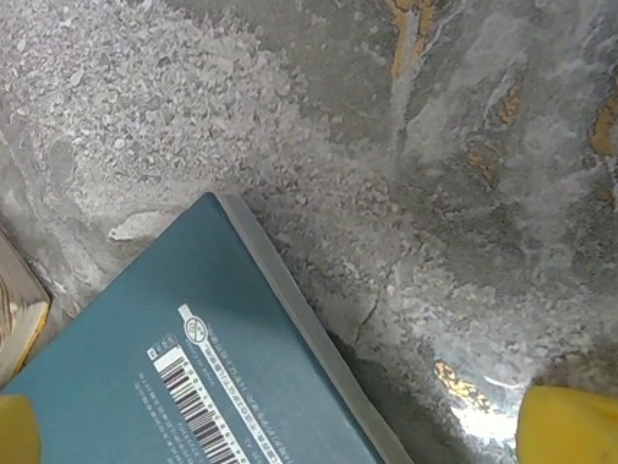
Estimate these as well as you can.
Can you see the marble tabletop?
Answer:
Yep
